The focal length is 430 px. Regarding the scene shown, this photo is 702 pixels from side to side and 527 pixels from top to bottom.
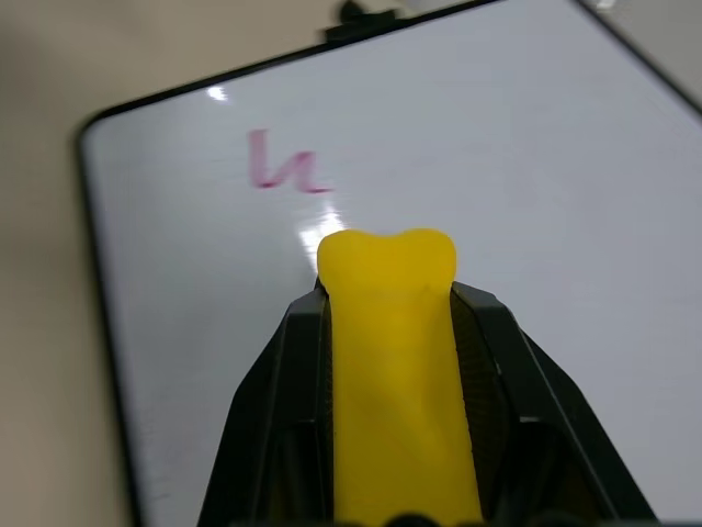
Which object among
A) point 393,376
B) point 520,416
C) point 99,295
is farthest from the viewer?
point 99,295

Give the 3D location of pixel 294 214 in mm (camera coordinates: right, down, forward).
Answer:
(-15, -15, 132)

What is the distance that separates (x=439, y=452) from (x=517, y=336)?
0.082ft

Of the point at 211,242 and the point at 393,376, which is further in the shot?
the point at 211,242

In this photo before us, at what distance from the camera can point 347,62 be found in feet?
0.521

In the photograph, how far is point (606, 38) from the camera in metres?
0.162

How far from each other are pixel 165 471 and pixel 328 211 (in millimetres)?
81

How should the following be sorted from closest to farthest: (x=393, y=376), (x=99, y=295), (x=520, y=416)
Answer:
(x=520, y=416) → (x=393, y=376) → (x=99, y=295)

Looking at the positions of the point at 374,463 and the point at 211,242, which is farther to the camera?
the point at 211,242

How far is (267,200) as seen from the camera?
13.4 centimetres

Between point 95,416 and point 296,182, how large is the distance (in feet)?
0.279

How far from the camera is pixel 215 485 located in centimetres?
5.7

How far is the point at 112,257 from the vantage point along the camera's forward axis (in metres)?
0.125

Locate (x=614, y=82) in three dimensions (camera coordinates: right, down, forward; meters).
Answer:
(0.096, -0.064, 0.153)

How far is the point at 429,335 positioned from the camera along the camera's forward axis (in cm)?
9.0

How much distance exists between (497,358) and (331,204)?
7.8cm

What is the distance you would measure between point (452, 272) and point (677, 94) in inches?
4.79

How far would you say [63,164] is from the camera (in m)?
0.146

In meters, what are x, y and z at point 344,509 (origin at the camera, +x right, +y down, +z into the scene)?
(0.000, 0.041, 0.071)

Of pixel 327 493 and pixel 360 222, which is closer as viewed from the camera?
pixel 327 493

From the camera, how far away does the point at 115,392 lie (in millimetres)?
110

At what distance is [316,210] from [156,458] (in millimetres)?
78

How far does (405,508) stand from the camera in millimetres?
71
